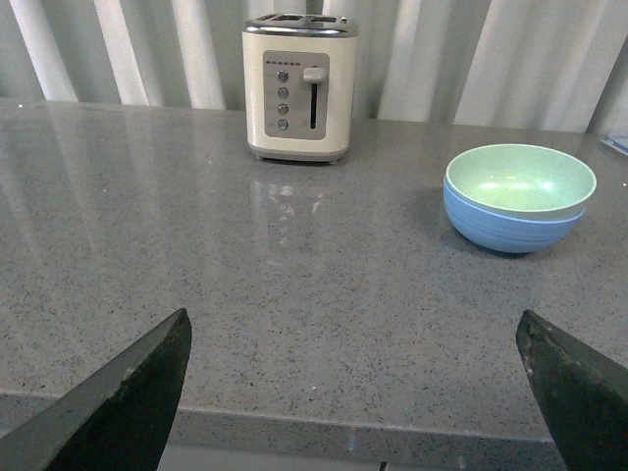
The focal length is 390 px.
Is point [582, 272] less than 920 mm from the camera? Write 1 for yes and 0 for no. 1
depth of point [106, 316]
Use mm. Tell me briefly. The camera is 306 mm from point [106, 316].
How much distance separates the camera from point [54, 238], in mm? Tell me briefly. Looks like 397 mm.
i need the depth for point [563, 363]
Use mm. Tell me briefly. 83 mm, roughly.
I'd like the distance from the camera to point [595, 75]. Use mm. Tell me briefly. Maybe 727 mm.
